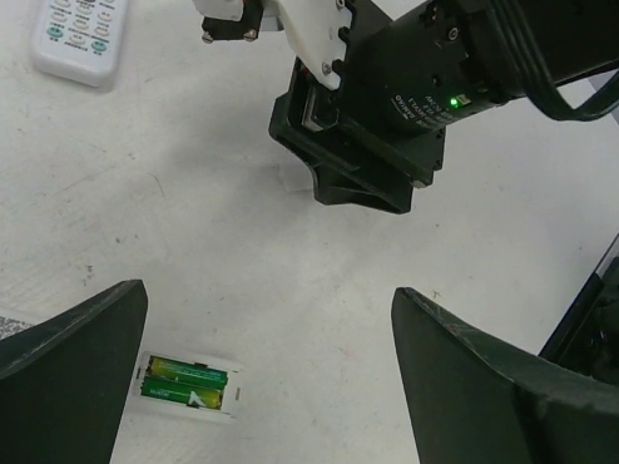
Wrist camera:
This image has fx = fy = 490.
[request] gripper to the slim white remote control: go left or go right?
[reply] left
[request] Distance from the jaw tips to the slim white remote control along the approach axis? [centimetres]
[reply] about 22.6 cm
